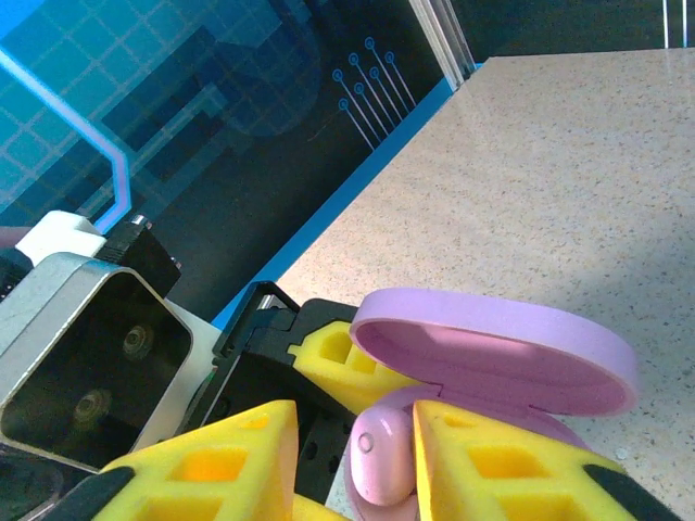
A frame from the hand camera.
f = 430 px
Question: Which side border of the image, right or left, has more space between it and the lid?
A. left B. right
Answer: A

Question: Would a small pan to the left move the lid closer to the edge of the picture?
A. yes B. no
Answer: A

